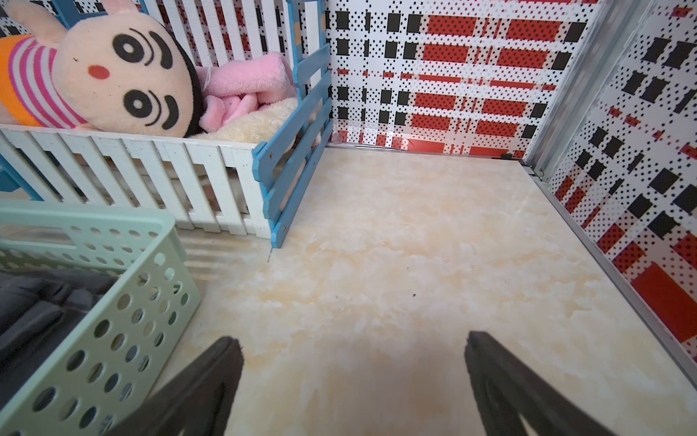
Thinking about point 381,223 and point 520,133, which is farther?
point 520,133

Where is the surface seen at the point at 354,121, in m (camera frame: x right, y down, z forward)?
(0.013, -0.165, 0.459)

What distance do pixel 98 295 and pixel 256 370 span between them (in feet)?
0.39

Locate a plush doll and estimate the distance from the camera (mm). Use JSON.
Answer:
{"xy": [113, 75], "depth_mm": 211}

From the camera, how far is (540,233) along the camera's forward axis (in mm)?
293

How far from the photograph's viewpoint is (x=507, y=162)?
42.3cm

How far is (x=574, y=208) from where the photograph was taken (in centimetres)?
37.7

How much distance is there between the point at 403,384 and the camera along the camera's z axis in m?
0.17

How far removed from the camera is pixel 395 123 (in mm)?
448

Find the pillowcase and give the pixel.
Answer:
[37, 313]

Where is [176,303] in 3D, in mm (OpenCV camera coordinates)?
(-130, 62, 185)

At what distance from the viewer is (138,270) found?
0.481ft

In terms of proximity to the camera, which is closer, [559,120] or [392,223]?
[392,223]

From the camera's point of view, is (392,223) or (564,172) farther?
(564,172)

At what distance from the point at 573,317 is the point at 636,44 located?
13.27 inches

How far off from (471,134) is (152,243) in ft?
1.55

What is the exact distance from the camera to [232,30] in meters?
0.35

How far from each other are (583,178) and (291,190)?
427 mm

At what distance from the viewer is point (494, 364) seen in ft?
0.26
